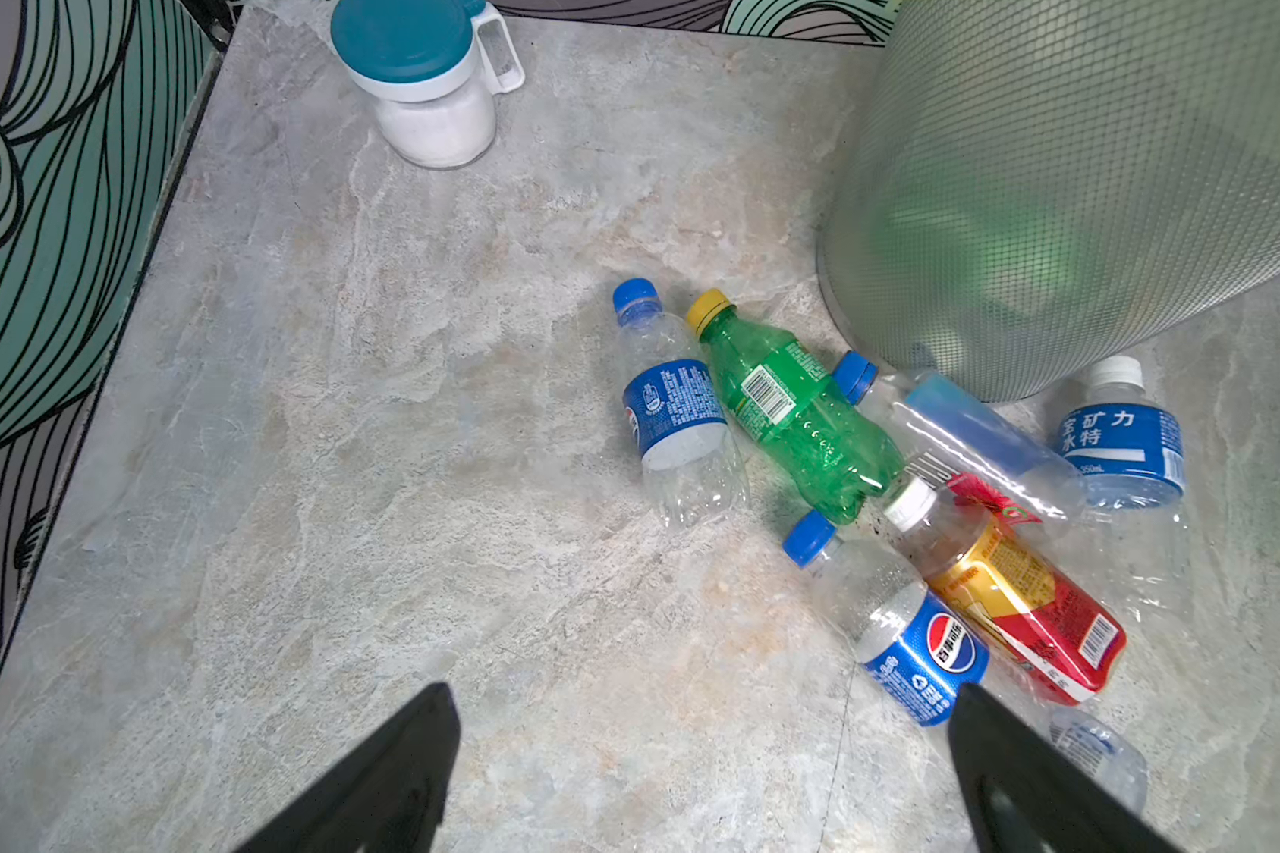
If this photo were rotated 90 degrees clockwise, would the red-labelled bottle at pixel [1055, 630] be above or below the blue cap at pixel [812, 532]?
below
If y grows downward from the top of the photo, does the red-labelled bottle at pixel [1055, 630] have a bigger y than the green bottle at pixel [832, 450]?
yes
Zoomed in at the top of this image and scrolling down, which of the green bottle at pixel [832, 450] or the red-labelled bottle at pixel [1055, 630] comes into view first?
the green bottle
If a pan meant to centre the red-labelled bottle at pixel [1055, 630] went the right way but far too far, which edge of the view would the red-labelled bottle at pixel [1055, 630] drift toward, right or left?
left
